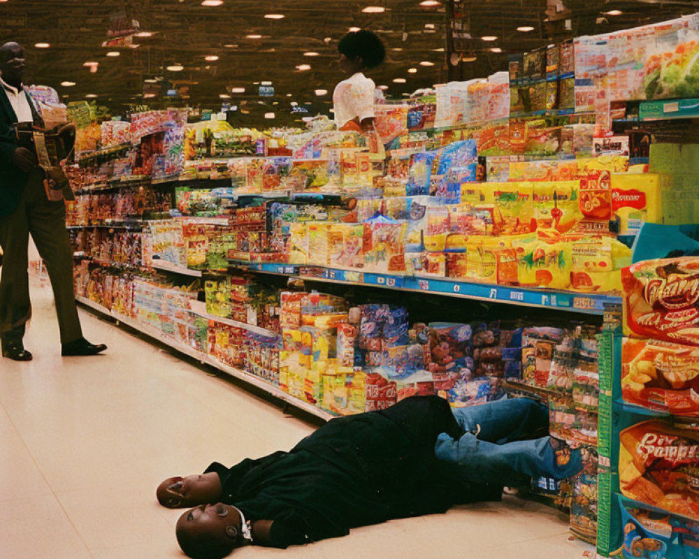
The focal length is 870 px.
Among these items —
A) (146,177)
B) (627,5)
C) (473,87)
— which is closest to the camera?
(473,87)

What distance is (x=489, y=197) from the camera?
11.9 ft

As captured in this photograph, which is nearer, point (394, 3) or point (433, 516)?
point (433, 516)

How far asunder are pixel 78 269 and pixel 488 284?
8654 mm

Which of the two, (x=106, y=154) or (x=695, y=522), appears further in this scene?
(x=106, y=154)

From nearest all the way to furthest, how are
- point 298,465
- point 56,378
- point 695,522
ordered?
point 695,522 → point 298,465 → point 56,378

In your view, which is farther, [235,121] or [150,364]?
[235,121]

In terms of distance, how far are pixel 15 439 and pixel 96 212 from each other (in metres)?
5.92

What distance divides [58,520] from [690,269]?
244 centimetres

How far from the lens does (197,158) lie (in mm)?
6859

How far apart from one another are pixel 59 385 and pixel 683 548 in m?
4.54

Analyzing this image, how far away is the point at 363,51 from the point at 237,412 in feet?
7.67

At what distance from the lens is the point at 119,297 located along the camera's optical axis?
8.95 metres

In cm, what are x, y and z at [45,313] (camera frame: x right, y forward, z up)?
(-339, 973, -38)

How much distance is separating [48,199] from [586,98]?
4.64 metres

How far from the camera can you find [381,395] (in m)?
4.19

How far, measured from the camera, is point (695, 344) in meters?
2.20

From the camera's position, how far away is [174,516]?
337 cm

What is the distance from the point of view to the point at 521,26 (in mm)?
5723

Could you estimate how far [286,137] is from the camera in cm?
675

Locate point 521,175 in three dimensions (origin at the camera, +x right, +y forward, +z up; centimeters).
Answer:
(72, 362, 43)

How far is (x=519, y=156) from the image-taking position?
379 centimetres

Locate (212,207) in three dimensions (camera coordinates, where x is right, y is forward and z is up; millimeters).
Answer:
(-1050, 6699, 556)
